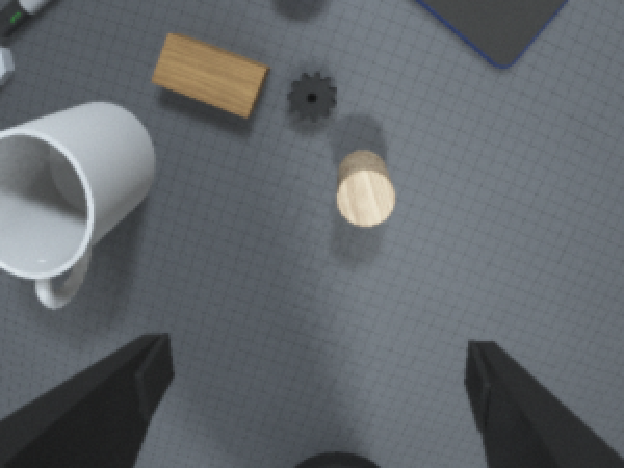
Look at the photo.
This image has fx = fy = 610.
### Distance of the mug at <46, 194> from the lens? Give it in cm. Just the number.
38.7

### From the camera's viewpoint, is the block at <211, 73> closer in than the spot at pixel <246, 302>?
yes

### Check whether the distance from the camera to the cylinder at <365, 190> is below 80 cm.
yes

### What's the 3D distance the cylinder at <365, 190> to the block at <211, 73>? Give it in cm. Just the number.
11.7

